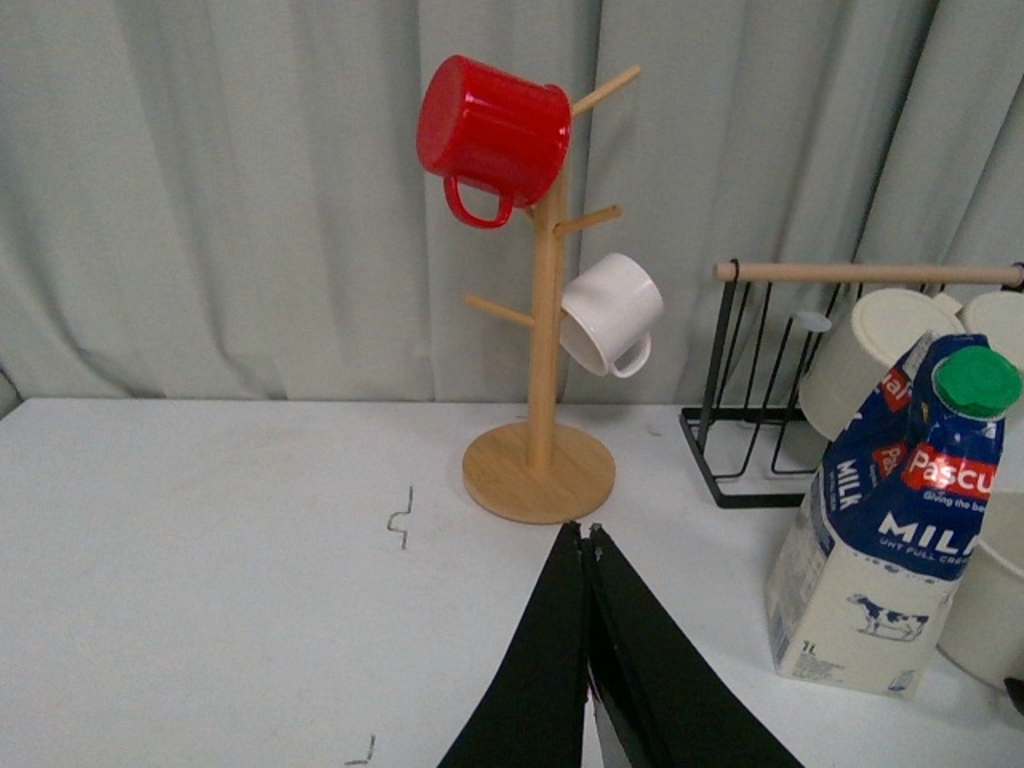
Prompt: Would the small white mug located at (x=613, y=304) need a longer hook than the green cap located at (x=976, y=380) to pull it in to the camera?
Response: yes

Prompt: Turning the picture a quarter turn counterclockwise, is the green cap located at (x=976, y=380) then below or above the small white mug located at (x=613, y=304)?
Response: above

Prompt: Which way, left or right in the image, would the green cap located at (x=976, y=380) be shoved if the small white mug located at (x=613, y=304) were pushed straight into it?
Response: right

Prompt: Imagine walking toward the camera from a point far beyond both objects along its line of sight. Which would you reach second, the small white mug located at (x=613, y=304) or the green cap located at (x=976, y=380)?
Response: the green cap

